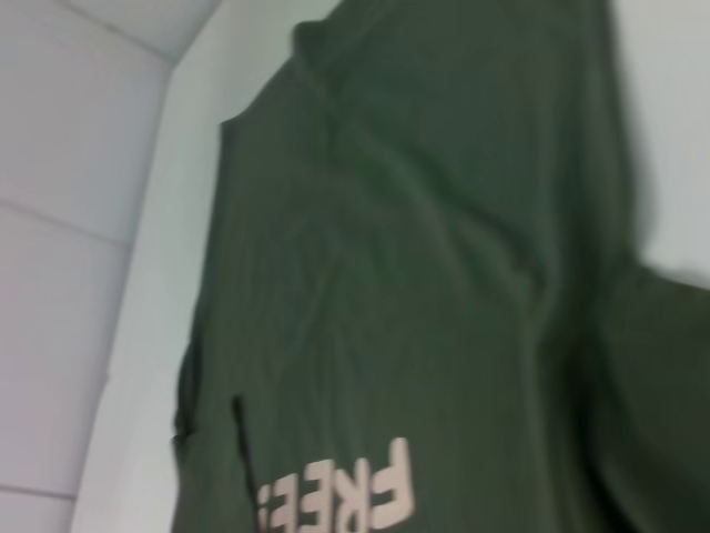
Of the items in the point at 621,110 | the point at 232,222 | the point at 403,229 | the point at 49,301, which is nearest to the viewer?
the point at 621,110

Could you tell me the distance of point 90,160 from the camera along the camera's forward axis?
43.16 inches

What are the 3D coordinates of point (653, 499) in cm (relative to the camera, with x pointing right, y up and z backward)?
(11.3, -8.9, -26.1)

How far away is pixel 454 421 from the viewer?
36.7 centimetres

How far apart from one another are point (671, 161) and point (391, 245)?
0.674ft

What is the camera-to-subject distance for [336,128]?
610 millimetres

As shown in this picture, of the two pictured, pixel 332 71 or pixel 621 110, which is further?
pixel 332 71

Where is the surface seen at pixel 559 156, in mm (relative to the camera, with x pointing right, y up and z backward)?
(107, 61, -366)

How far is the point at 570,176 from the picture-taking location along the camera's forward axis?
0.35 meters

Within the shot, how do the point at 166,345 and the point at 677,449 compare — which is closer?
the point at 677,449

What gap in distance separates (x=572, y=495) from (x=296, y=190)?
418mm

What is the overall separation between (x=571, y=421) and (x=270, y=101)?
579 millimetres

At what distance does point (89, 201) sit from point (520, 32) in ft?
2.73

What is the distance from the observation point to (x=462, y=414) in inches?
14.34

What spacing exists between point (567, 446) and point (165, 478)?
0.50 metres

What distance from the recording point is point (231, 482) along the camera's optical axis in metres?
0.55

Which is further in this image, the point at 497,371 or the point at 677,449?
the point at 497,371

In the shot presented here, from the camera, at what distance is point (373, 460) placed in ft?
1.36

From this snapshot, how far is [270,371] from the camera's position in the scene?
1.846 ft

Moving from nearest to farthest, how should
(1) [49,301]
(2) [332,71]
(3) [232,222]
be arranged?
1. (2) [332,71]
2. (3) [232,222]
3. (1) [49,301]

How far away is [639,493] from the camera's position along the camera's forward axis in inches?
10.50

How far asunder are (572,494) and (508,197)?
0.17 m

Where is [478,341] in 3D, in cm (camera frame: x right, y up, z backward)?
(6.5, -4.0, -37.1)
